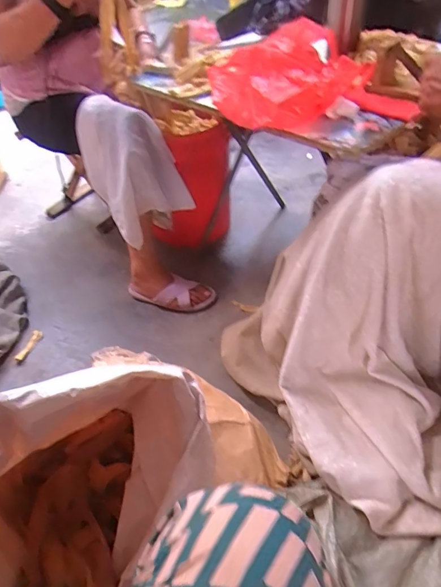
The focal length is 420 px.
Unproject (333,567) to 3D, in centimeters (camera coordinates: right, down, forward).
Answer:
(14.4, 35.1, 54.1)

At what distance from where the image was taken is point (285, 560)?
287 millimetres

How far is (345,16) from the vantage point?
839mm

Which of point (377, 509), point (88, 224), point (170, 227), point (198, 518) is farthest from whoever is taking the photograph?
point (88, 224)

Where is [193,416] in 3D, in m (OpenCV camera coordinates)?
(-0.032, 0.144, 0.494)

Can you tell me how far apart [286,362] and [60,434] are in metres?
0.371

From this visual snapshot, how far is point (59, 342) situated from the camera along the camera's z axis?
0.999 meters

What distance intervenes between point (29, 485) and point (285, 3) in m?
1.743

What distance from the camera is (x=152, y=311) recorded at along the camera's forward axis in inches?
42.13

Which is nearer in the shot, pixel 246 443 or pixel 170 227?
pixel 246 443

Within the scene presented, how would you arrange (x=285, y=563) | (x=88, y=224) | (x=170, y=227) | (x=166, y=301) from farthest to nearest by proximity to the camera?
(x=88, y=224), (x=170, y=227), (x=166, y=301), (x=285, y=563)

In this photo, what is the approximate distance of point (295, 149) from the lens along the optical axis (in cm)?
161.4

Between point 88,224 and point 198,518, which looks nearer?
point 198,518

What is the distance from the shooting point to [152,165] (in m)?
0.980

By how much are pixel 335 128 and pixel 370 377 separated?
1.411 feet

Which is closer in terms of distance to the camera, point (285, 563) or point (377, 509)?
point (285, 563)

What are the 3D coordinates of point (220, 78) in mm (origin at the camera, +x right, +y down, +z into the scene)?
(0, -360, 707)

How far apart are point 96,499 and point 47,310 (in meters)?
0.587

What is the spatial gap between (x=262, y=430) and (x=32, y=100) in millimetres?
966

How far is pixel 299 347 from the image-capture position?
2.351ft

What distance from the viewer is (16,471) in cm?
67.4

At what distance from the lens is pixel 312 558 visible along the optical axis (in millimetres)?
302

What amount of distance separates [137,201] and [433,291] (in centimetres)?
66.8
